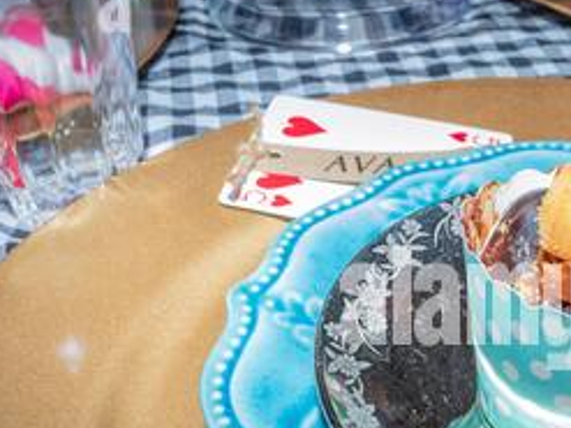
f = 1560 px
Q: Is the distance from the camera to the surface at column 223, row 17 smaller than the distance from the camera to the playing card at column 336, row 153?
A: nope
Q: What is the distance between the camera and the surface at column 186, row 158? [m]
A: 0.458 m
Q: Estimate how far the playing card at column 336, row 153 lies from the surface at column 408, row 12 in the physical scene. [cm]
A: 12.6 cm
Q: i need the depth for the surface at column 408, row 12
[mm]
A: 568 mm
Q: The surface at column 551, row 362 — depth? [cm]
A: 34.8 cm
